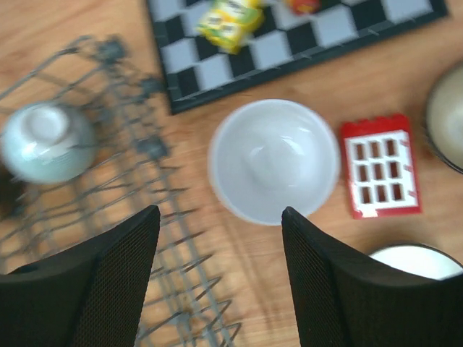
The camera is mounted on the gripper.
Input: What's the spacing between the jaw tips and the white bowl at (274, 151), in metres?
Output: 0.195
